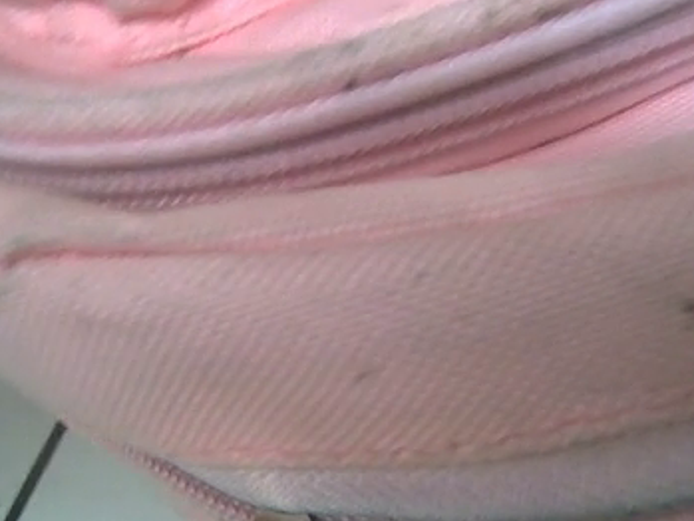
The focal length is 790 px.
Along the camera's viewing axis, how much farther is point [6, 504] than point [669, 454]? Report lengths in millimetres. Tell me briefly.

My estimate is 90 mm.

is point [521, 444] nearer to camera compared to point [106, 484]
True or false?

true

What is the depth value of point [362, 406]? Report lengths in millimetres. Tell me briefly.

That's 86 mm.

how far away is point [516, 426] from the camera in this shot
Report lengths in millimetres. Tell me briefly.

It's about 82 mm away.

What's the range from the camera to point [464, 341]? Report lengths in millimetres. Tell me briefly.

It's roughly 85 mm from the lens.

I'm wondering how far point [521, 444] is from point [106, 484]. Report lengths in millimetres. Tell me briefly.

My estimate is 118 mm.

